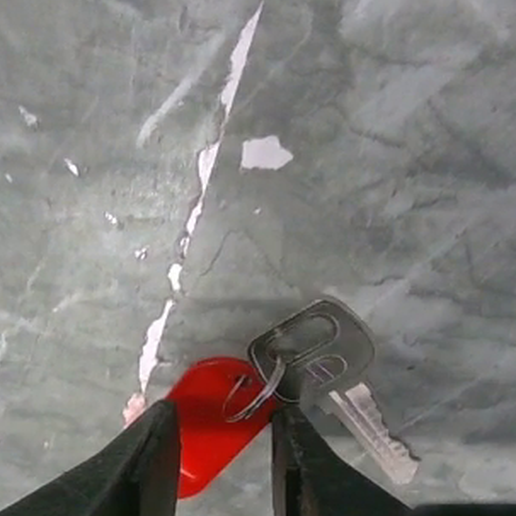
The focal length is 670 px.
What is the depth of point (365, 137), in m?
0.12
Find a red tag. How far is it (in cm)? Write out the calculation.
Pixel: (217, 387)
Edge pixels: (172, 389), (238, 453)
Size in pixels = √((238 - 172)² + (453 - 389)²) = 92 px
True size ≈ 2.1 cm
Distance = focal length · true size / size in pixels = 670 · 2.1 / 92 = 15.3 cm
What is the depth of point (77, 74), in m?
0.12
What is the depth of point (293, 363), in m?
0.14
